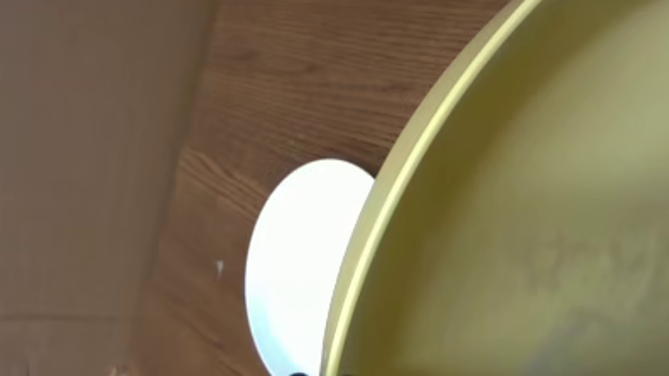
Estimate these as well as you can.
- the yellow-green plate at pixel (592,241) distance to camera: 0.123 meters
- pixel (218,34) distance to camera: 0.628 meters
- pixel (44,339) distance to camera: 0.617 meters
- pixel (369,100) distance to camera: 0.434 meters
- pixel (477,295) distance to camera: 0.117 meters
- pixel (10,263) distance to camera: 0.574 meters
